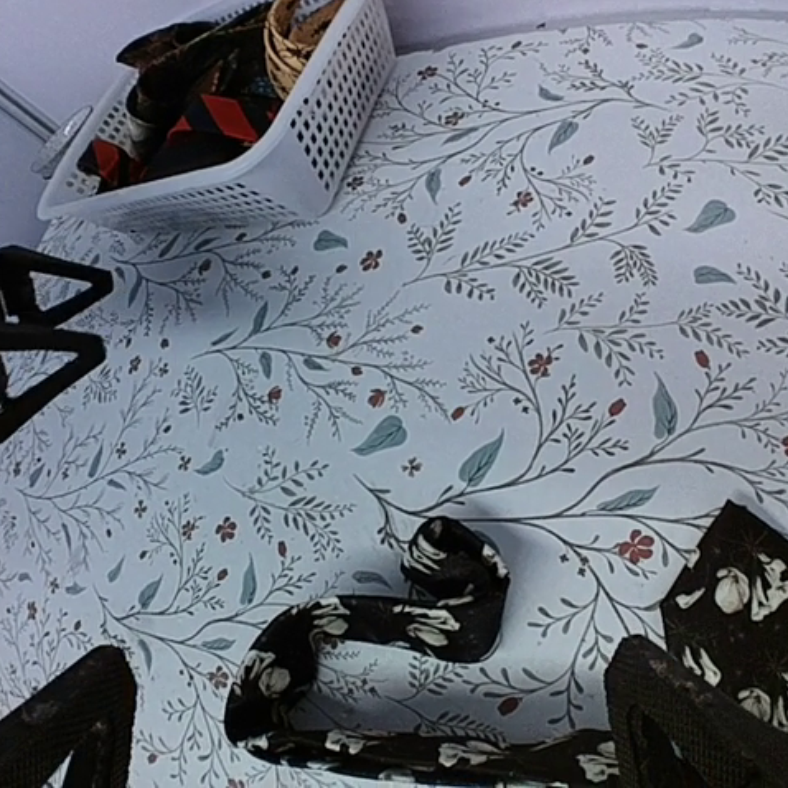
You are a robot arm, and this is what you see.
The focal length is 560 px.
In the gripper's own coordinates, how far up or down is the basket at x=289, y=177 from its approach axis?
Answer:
Up: 6.4 cm
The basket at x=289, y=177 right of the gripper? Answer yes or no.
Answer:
No
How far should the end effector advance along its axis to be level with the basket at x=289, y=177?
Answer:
31.5 cm
